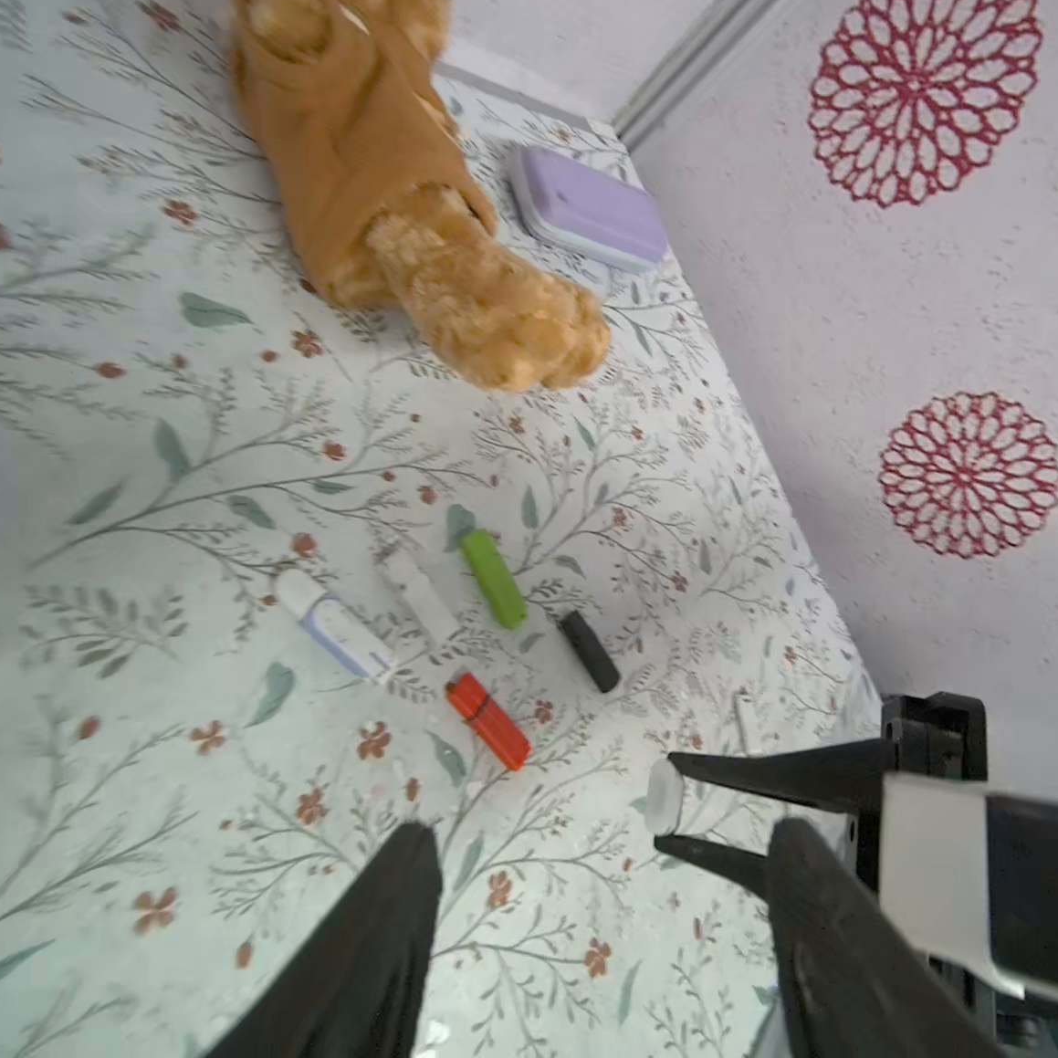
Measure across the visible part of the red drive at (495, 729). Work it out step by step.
Actual size ≈ 5.9 cm
Endpoints: (453, 680), (524, 762)
Apparent size = sqrt((524 - 453)^2 + (762 - 680)^2) = 108 px
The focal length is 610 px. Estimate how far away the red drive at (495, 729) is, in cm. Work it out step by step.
Distance = focal length * actual size / apparent size = 610 * 5.9 / 108 = 33.3 cm
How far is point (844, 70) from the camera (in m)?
0.652
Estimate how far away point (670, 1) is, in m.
0.611
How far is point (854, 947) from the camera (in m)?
0.065
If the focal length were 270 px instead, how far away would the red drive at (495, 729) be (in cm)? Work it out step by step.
Distance = focal length * actual size / apparent size = 270 * 5.9 / 108 = 14.8 cm
